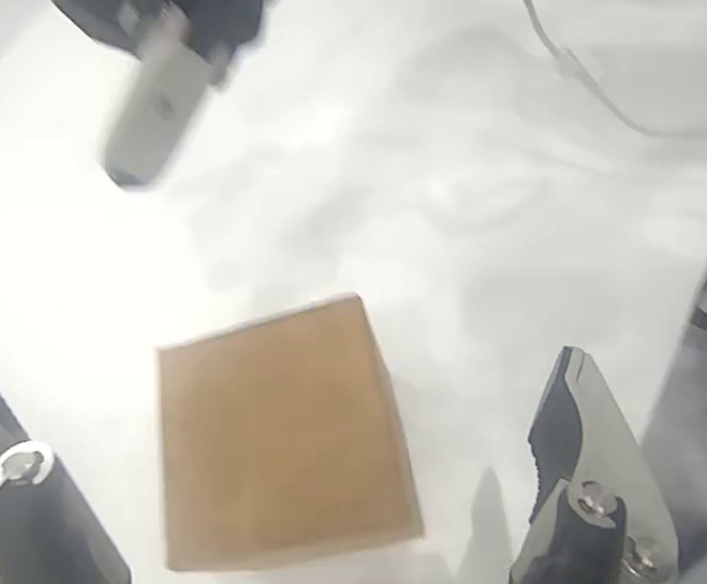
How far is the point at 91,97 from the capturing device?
41.4cm

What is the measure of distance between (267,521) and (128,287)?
21.2cm

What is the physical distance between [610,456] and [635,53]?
31.3 centimetres

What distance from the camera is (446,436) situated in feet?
0.77

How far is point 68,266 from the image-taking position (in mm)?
333

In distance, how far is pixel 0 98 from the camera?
0.44m

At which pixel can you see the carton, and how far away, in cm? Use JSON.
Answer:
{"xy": [285, 448], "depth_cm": 16.1}

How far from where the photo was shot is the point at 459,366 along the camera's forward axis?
9.88 inches

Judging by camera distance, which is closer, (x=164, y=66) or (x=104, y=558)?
(x=104, y=558)

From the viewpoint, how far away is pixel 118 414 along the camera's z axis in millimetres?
273

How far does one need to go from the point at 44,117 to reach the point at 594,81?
0.41 m

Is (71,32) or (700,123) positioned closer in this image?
(700,123)

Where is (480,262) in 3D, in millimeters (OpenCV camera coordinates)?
(66, -15, 276)

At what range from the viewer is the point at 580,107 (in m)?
0.31

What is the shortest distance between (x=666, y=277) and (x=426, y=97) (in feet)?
0.58

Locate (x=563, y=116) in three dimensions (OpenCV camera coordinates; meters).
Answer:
(0.122, -0.101, 0.311)

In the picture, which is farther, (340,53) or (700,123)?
(340,53)

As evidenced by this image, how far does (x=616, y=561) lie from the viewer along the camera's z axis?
2.91 inches
